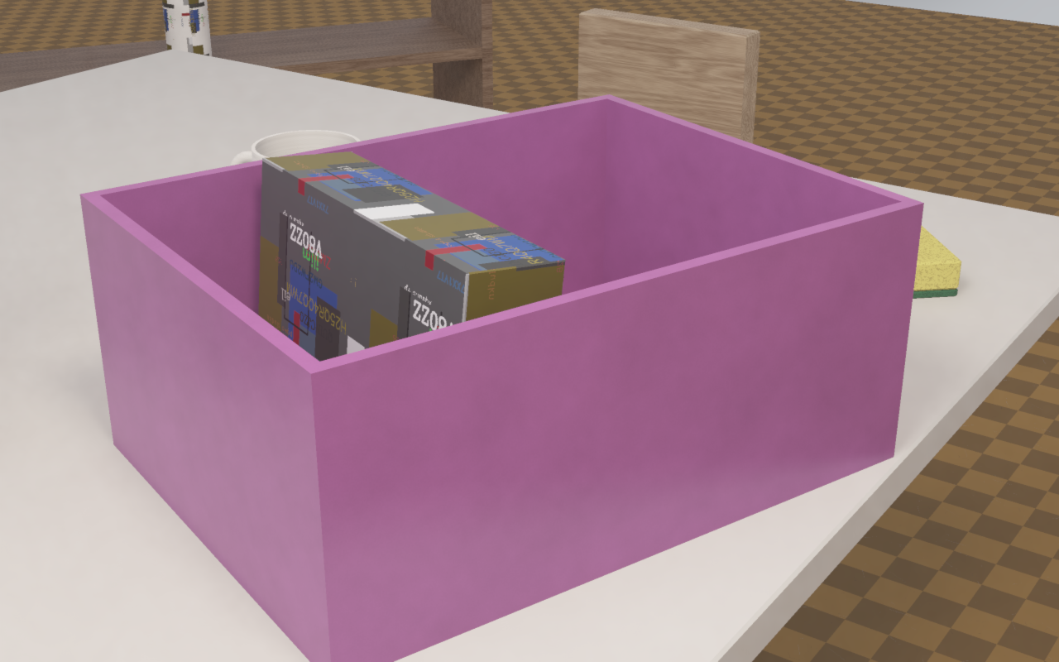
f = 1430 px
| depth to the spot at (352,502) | 26.4 inches |
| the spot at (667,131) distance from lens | 39.6 inches |
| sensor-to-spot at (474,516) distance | 28.2 inches |
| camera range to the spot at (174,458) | 32.4 inches |
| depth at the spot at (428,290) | 29.3 inches |
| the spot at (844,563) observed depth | 78.1 inches |
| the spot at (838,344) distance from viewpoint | 33.0 inches |
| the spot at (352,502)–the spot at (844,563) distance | 56.4 inches |
